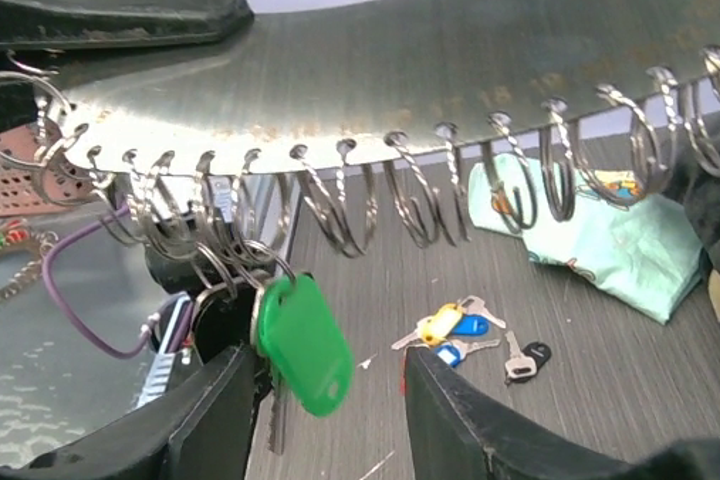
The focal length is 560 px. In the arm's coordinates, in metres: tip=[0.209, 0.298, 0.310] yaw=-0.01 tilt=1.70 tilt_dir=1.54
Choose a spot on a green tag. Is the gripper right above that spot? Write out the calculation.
Green tag: pixel (308, 338)
Going straight down, the gripper lands at: (327, 355)
Offset right in the image: about -0.003 m
Offset up in the image: about -0.004 m
Image right, in the arm's axes = (cos(yaw), sin(yaw)) = (cos(-0.01), sin(-0.01)) = (1.000, -0.010)
Image up, in the arm's axes = (-sin(yaw), cos(yaw)) = (0.010, 1.000)
Move = offset right * image right + offset up * image up = -0.003 * (1.000, -0.010) + (-0.004) * (0.010, 1.000) = (-0.003, -0.004) m
New position = tip + move = (0.209, 0.298) + (-0.003, -0.004) = (0.206, 0.294) m
Length of the move = sqrt((-0.003)^2 + (-0.004)^2) = 0.005 m
Lined up (within 0.02 m)? 0.005 < 0.02, so yes
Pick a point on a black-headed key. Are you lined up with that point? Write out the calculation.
Black-headed key: pixel (531, 351)
Going straight down, the gripper lands at: (327, 355)
Offset right in the image: about 0.121 m
Offset up in the image: about 0.227 m
Image right, in the arm's axes = (cos(yaw), sin(yaw)) = (cos(-0.01), sin(-0.01)) = (1.000, -0.010)
Image up, in the arm's axes = (-sin(yaw), cos(yaw)) = (0.010, 1.000)
Move = offset right * image right + offset up * image up = 0.121 * (1.000, -0.010) + 0.227 * (0.010, 1.000) = (0.123, 0.226) m
New position = tip + move = (0.209, 0.298) + (0.123, 0.226) = (0.332, 0.524) m
Length of the move = sqrt(0.123^2 + 0.226^2) = 0.257 m
Lined up (within 0.02 m)? 0.257 >= 0.02, so no
